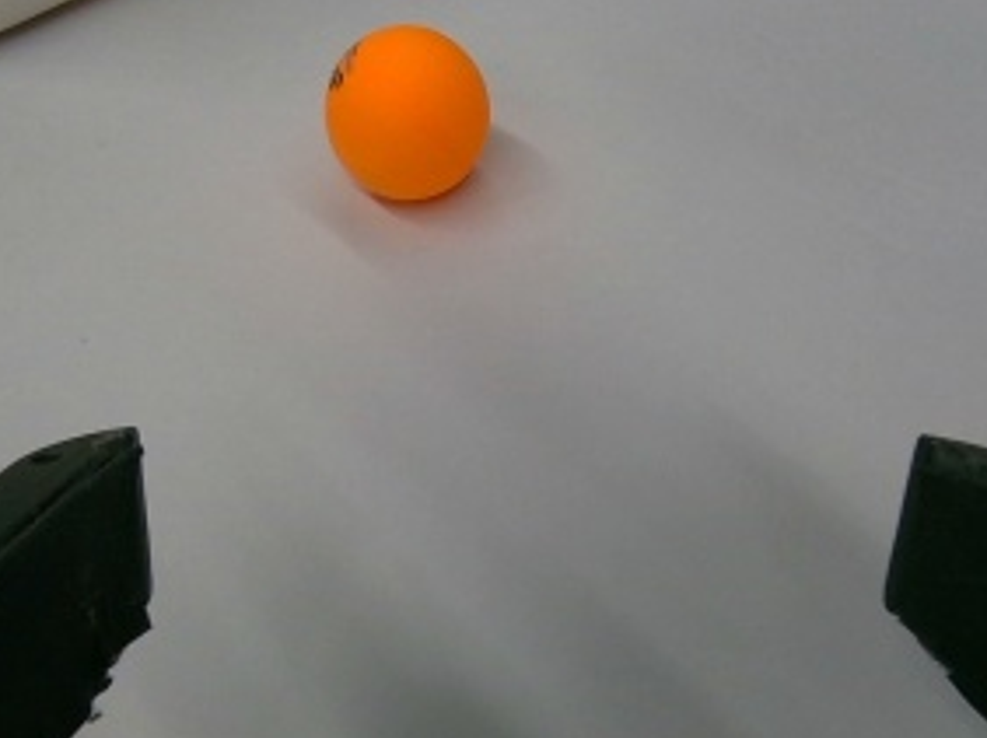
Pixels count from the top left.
Can you estimate how wide the orange ball at pixel (407, 89) actually is?
To grasp the orange ball at pixel (407, 89), the gripper must open about 1.5in.

In this picture, how far from the camera is the orange ball at pixel (407, 89)?
From the lens, the orange ball at pixel (407, 89) is about 6.7in away.

